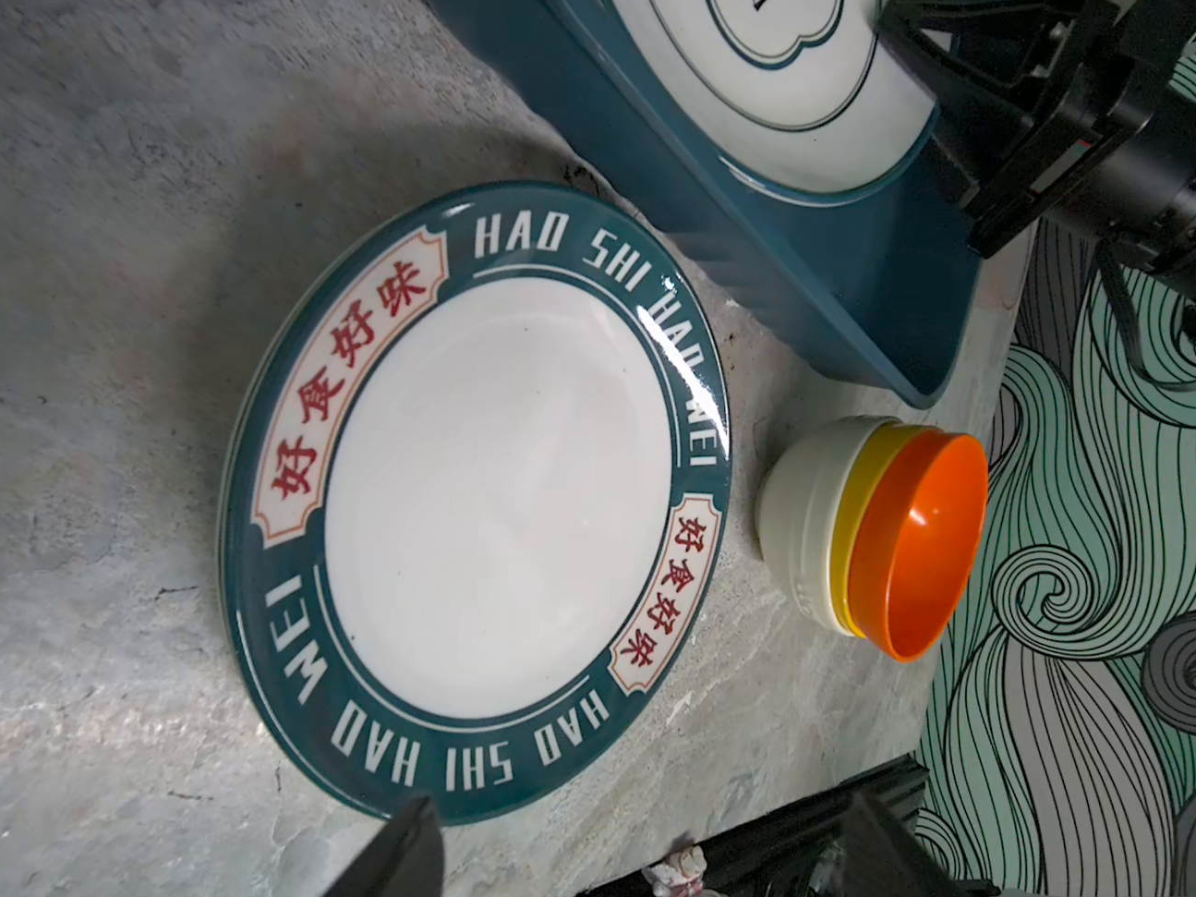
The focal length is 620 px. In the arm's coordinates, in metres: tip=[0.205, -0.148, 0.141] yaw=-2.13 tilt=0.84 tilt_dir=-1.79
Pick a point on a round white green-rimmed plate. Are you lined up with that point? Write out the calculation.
Round white green-rimmed plate: at (480, 469)
Going straight down, the gripper lands at: (325, 600)
Error right in the picture ≈ 0.057 m
Error up in the picture ≈ 0.024 m
Picture right, in the arm's axes = (cos(yaw), sin(yaw)) = (cos(-2.13), sin(-2.13)) = (-0.531, -0.848)
Picture up, in the arm's axes = (-sin(yaw), cos(yaw)) = (0.848, -0.531)
Move = error right * picture right + error up * picture up = 0.057 * (-0.531, -0.848) + 0.024 * (0.848, -0.531) = (-0.010, -0.061) m
Target = tip + move = (0.205, -0.148) + (-0.010, -0.061) = (0.195, -0.209) m
Distance to move = sqrt((-0.010)^2 + (-0.061)^2) = 0.062 m
Lined up (within 0.02 m)? 0.062 >= 0.02, so no
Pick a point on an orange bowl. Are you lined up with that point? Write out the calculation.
Orange bowl: at (924, 574)
Going straight down, the gripper lands at: (325, 600)
Error right in the picture ≈ 0.289 m
Error up in the picture ≈ -0.059 m (measured parallel to the ground, though from here the point appears above the landing spot)
Picture right, in the arm's axes = (cos(yaw), sin(yaw)) = (cos(-2.13), sin(-2.13)) = (-0.531, -0.848)
Picture up, in the arm's axes = (-sin(yaw), cos(yaw)) = (0.848, -0.531)
Move = error right * picture right + error up * picture up = 0.289 * (-0.531, -0.848) + (-0.059) * (0.848, -0.531) = (-0.203, -0.214) m
Target = tip + move = (0.205, -0.148) + (-0.203, -0.214) = (0.002, -0.362) m
Distance to move = sqrt((-0.203)^2 + (-0.214)^2) = 0.295 m
Lined up (within 0.02 m)? 0.295 >= 0.02, so no
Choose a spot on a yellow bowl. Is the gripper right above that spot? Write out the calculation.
Yellow bowl: at (892, 435)
Going straight down, the gripper lands at: (325, 600)
Error right in the picture ≈ 0.251 m
Error up in the picture ≈ 0.018 m
Picture right, in the arm's axes = (cos(yaw), sin(yaw)) = (cos(-2.13), sin(-2.13)) = (-0.531, -0.848)
Picture up, in the arm's axes = (-sin(yaw), cos(yaw)) = (0.848, -0.531)
Move = error right * picture right + error up * picture up = 0.251 * (-0.531, -0.848) + 0.018 * (0.848, -0.531) = (-0.118, -0.222) m
Target = tip + move = (0.205, -0.148) + (-0.118, -0.222) = (0.087, -0.370) m
Distance to move = sqrt((-0.118)^2 + (-0.222)^2) = 0.251 m
Lined up (within 0.02 m)? 0.251 >= 0.02, so no
